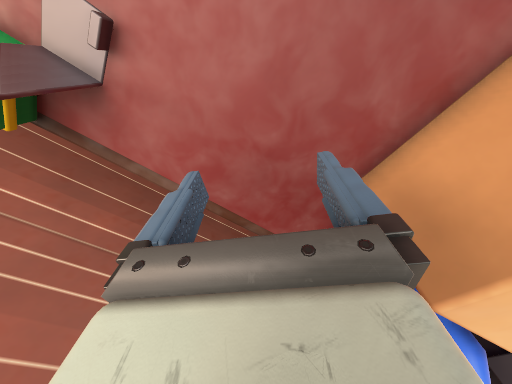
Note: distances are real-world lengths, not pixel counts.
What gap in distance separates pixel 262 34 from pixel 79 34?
0.615 ft

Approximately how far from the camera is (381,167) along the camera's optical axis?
257 mm

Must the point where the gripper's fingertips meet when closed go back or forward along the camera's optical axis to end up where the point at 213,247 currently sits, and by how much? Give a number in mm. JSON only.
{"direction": "back", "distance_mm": 85}

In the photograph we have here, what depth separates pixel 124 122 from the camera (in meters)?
0.239

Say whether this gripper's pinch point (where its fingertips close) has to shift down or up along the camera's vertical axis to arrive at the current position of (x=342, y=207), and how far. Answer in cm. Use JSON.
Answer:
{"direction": "down", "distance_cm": 2.1}

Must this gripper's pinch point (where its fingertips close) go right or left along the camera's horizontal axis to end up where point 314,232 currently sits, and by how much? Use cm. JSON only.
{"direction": "right", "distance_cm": 1.9}

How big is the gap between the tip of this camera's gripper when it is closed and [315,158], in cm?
14.2

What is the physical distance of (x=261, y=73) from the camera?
0.205m

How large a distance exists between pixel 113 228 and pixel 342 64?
828 millimetres

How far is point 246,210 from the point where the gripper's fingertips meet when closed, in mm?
176

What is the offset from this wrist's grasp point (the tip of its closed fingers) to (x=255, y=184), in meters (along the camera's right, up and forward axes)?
(-0.003, -0.001, 0.137)

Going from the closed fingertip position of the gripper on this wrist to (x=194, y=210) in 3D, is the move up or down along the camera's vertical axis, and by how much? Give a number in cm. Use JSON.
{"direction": "down", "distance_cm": 2.7}

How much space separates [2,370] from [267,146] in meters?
0.692

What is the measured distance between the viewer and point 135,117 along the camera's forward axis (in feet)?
0.770

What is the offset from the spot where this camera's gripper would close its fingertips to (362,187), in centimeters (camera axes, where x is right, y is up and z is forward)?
(5.4, -1.1, -5.7)

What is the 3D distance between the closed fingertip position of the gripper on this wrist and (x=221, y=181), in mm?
147

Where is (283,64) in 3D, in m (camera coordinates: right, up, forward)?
(0.030, 0.139, 0.199)

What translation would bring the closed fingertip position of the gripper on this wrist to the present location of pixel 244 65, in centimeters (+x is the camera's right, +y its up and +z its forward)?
(-1.5, 12.6, 4.8)

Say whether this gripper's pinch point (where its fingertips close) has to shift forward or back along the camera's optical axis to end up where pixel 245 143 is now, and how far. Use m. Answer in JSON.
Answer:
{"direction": "forward", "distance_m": 0.099}

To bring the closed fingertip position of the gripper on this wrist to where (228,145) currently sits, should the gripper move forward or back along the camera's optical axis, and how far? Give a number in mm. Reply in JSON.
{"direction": "forward", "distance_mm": 101}
